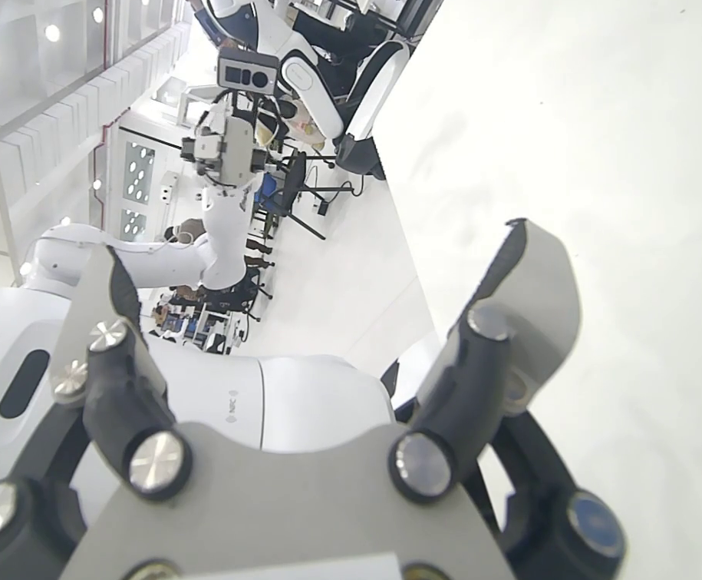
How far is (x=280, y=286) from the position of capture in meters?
3.97

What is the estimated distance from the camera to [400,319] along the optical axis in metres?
1.74

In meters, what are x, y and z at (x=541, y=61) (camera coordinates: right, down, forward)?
(0.169, -0.205, 0.303)

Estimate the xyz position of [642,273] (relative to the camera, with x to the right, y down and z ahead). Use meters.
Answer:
(0.160, -0.013, 0.219)

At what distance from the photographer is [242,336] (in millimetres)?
4466

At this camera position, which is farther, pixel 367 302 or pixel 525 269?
pixel 367 302

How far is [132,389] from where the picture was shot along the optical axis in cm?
6.6

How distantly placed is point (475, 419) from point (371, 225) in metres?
2.18

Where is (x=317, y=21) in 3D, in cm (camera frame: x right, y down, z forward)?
(-19.1, -167.5, 188.8)

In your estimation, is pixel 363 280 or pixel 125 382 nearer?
pixel 125 382

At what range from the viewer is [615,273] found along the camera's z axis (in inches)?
9.06

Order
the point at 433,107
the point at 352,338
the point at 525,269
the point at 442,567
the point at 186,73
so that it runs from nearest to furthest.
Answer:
1. the point at 442,567
2. the point at 525,269
3. the point at 433,107
4. the point at 352,338
5. the point at 186,73

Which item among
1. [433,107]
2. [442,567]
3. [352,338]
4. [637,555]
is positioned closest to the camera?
[442,567]

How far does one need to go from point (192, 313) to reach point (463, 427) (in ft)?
14.87

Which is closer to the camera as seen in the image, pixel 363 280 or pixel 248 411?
pixel 248 411

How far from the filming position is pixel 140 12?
13.747ft

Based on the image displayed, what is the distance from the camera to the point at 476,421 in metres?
0.07

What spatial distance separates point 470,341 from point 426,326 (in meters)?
1.51

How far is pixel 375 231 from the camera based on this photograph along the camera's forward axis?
2.15 m

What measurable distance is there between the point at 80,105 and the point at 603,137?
5563 millimetres

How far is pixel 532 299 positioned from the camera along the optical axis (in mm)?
84

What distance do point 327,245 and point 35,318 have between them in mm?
2558

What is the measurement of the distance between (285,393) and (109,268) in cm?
41.1
